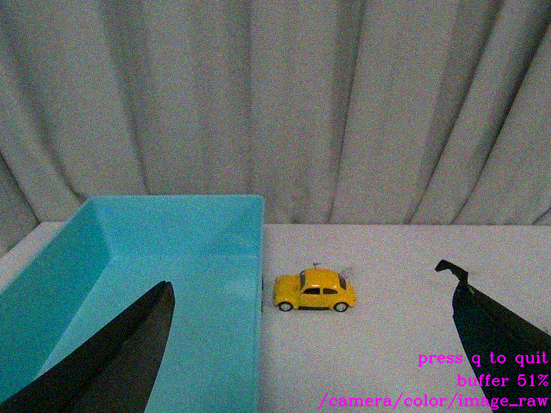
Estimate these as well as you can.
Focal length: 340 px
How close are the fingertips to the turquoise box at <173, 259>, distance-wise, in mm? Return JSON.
{"value_mm": 449}
